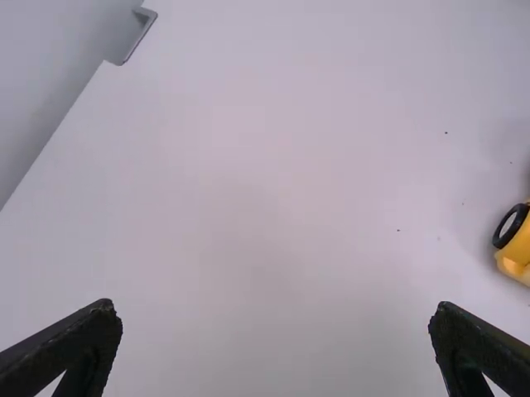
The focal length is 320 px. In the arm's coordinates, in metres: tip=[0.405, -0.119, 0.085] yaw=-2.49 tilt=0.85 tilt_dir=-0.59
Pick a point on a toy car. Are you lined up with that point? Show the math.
Toy car: pixel (510, 239)
Spot straight below the gripper: (339, 316)
Offset right in the picture ≈ 0.092 m
Offset up in the picture ≈ 0.037 m
Picture right, in the arm's axes = (cos(yaw), sin(yaw)) = (cos(-2.49), sin(-2.49)) = (-0.795, -0.606)
Picture up, in the arm's axes = (-sin(yaw), cos(yaw)) = (0.606, -0.795)
Move = offset right × picture right + offset up × picture up = 0.092 × (-0.795, -0.606) + 0.037 × (0.606, -0.795) = (-0.051, -0.085) m
Target = tip + move = (0.405, -0.119) + (-0.051, -0.085) = (0.354, -0.204) m
Distance to move = √((-0.051)² + (-0.085)²) = 0.099 m
Lined up (within 0.02 m)? 0.099 ≥ 0.02, so no
